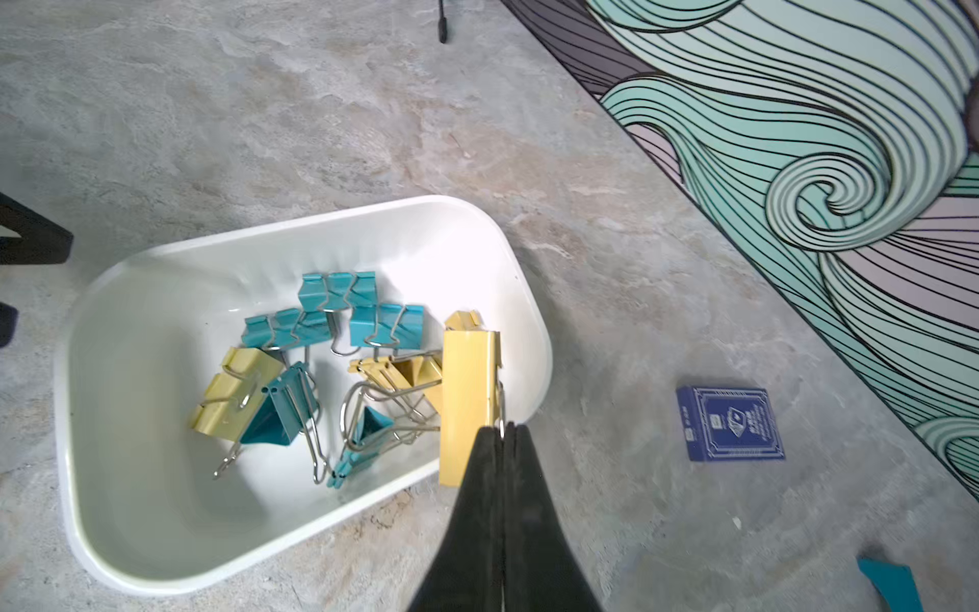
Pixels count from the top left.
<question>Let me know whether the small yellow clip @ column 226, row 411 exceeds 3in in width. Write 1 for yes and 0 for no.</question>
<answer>0</answer>
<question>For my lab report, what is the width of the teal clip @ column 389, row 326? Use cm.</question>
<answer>about 3.1cm</answer>
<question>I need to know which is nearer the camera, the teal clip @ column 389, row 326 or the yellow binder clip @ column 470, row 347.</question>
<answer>the yellow binder clip</answer>
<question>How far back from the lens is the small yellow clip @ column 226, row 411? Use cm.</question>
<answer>about 20.4cm</answer>
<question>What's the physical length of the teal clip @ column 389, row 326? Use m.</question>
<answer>about 0.052m</answer>
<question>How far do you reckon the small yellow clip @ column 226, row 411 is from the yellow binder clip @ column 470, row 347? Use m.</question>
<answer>about 0.177m</answer>
